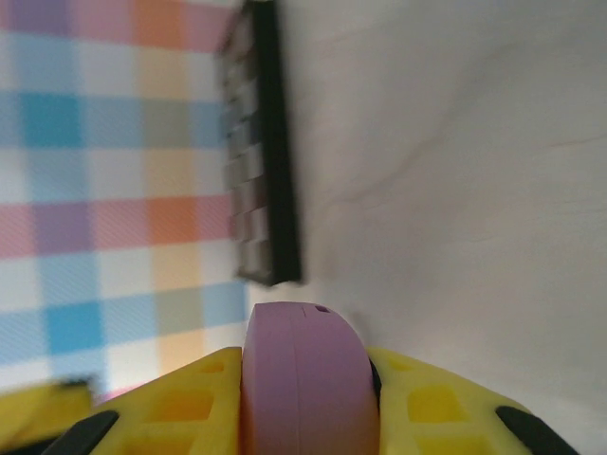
- Using depth, how far is point (x=44, y=203) from the case at (x=303, y=379)? Answer in a sentence.
- A straight line from point (x=44, y=203) to the case at (x=303, y=379) would be 68.3 cm long.
- What's the camera depth reading for point (x=542, y=45)? Tell me briefly.
- Point (x=542, y=45) sits 17.8 cm from the camera.
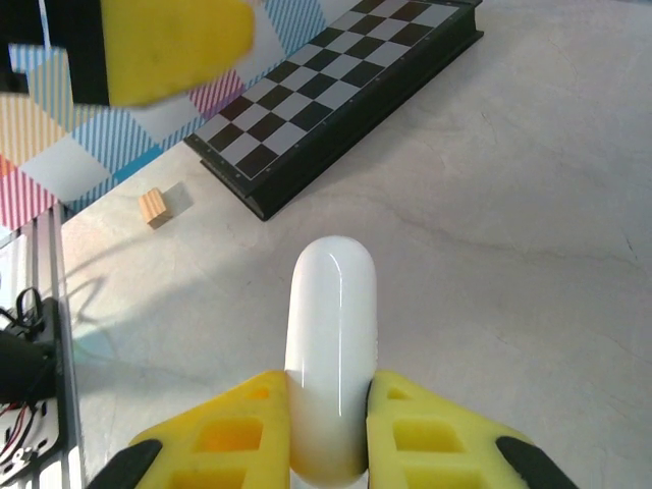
- Using depth, how far is the glossy white charging case at (x=331, y=325) from point (x=606, y=287)? Answer in a sentence.
- A straight line from the glossy white charging case at (x=331, y=325) to point (x=606, y=287) would be 26.9 cm long.
- What's the camera depth reading for the small wooden block at (x=155, y=207)? Answer in a sentence.
- The small wooden block at (x=155, y=207) sits 49.9 cm from the camera.
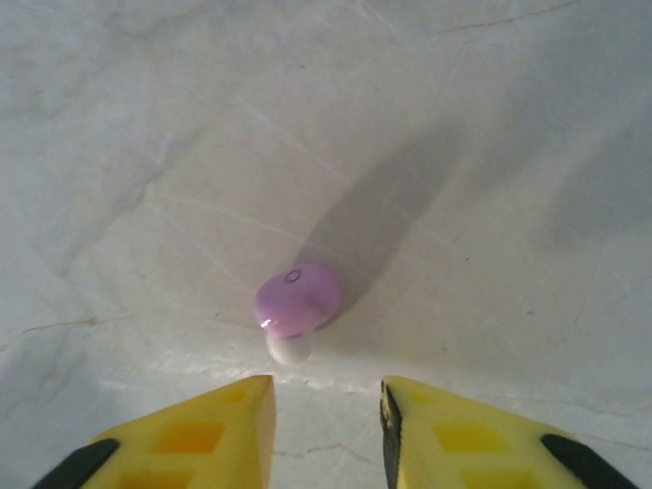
- Using depth, how far is the loose earbud at (x=296, y=299) from point (x=120, y=435)? Answer in a sentence.
- A straight line from the loose earbud at (x=296, y=299) to point (x=120, y=435) would be 4.9 cm long.
- What's the camera depth reading for point (x=363, y=41)? Tell me briefly.
- Point (x=363, y=41) sits 9.2 cm from the camera.
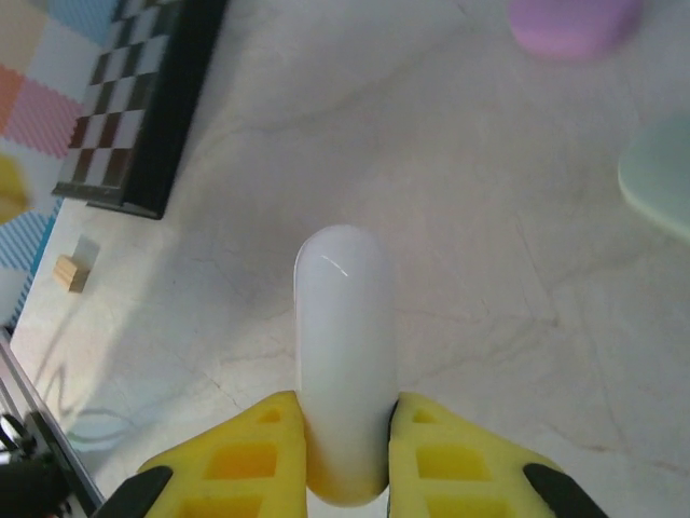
- Using depth, how far is the small wooden block at (x=71, y=273) from point (x=497, y=465)? Answer in a sentence.
- A straight line from the small wooden block at (x=71, y=273) to point (x=497, y=465) would be 53.1 cm long.
- What's the camera depth reading for the closed white charging case at (x=343, y=336)? Answer in a sentence.
- The closed white charging case at (x=343, y=336) sits 8.2 cm from the camera.
